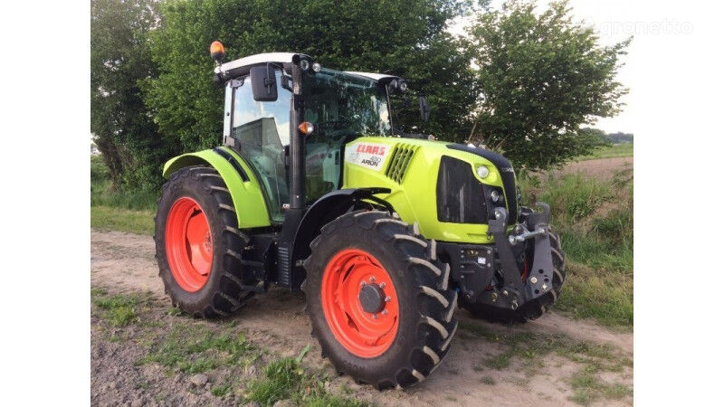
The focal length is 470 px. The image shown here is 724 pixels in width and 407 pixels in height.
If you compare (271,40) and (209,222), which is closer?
(209,222)

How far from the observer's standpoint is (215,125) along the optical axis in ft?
35.2

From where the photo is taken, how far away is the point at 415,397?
2930 millimetres

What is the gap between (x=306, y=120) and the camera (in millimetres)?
3883

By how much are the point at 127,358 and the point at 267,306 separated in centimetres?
146

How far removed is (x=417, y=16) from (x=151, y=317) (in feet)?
26.7

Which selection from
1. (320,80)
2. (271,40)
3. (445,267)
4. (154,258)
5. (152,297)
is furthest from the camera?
(271,40)

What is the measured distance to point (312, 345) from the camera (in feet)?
12.2

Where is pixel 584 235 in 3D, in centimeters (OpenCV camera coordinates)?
(304, 44, 640)

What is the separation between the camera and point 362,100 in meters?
4.29

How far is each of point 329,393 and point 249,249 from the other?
5.48 feet

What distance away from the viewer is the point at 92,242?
7.79m

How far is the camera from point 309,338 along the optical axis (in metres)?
3.84

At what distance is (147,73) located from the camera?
48.7 ft

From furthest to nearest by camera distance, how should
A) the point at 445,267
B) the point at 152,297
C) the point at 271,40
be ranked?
1. the point at 271,40
2. the point at 152,297
3. the point at 445,267

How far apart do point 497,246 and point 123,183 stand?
15838 millimetres

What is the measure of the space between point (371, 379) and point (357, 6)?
318 inches

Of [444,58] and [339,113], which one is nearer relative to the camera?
[339,113]

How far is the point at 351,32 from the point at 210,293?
6.88 metres

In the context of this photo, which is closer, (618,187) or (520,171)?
(618,187)

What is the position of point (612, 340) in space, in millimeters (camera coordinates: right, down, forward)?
(2074, 1136, 3879)

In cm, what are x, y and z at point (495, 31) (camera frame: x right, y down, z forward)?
(273, -352, 956)

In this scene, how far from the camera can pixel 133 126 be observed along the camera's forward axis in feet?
48.4
